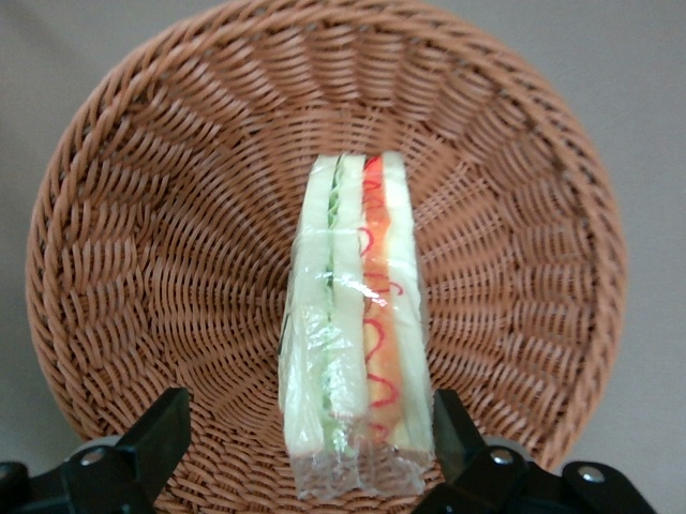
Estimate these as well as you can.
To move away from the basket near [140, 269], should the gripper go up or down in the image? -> down
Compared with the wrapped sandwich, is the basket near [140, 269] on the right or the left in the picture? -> left
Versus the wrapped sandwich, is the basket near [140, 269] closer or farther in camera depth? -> farther
